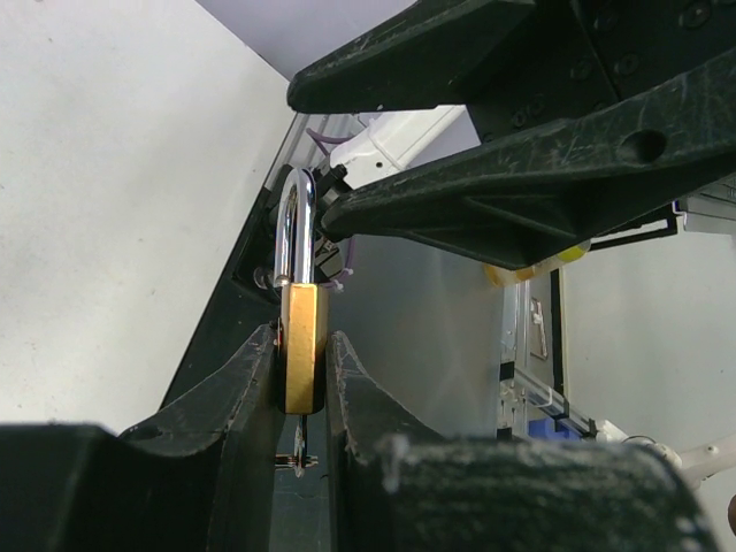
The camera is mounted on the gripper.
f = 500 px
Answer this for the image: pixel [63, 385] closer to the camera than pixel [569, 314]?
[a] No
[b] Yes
b

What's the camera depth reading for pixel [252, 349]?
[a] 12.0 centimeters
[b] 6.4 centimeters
a

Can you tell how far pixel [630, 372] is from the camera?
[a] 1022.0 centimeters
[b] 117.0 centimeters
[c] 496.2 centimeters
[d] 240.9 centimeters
d

